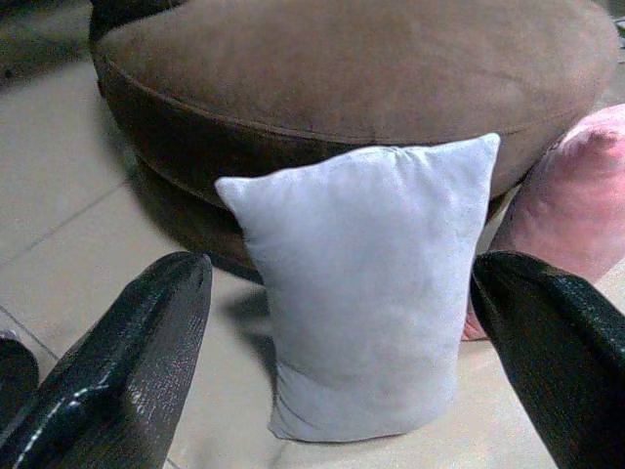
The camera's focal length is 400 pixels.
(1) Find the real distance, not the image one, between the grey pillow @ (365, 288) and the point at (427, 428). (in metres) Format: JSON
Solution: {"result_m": 0.330}
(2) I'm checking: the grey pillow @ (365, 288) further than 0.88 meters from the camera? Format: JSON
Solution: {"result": false}
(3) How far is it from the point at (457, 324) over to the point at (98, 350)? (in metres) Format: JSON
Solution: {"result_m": 0.435}
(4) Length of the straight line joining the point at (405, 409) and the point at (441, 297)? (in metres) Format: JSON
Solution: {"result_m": 0.168}
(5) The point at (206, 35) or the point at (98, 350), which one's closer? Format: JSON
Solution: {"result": "point at (98, 350)"}
